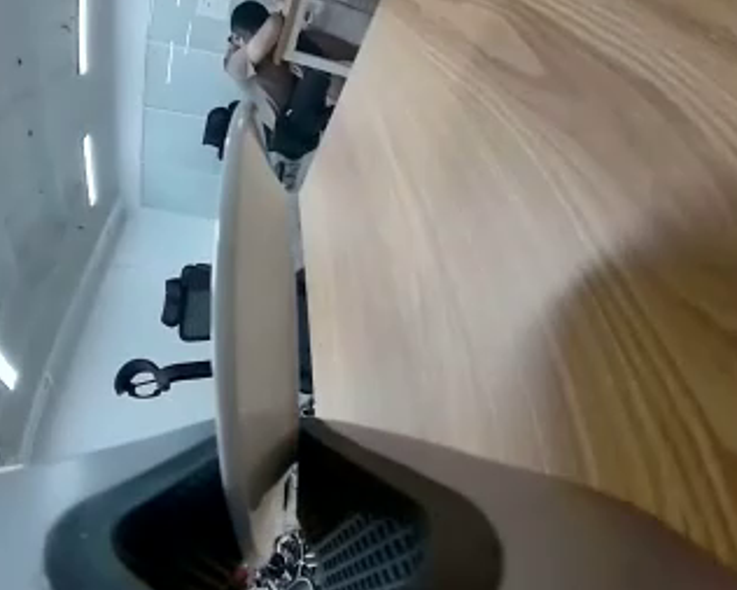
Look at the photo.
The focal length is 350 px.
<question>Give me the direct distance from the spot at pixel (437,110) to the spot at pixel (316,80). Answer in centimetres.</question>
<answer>172.4 cm</answer>
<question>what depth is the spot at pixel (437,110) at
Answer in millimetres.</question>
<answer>256 mm</answer>
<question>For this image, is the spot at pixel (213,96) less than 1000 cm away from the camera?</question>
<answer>yep</answer>
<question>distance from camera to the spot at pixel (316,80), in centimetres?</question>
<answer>163.9 cm</answer>
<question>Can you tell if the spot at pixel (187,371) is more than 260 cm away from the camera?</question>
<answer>nope</answer>
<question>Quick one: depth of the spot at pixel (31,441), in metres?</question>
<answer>2.807 m</answer>
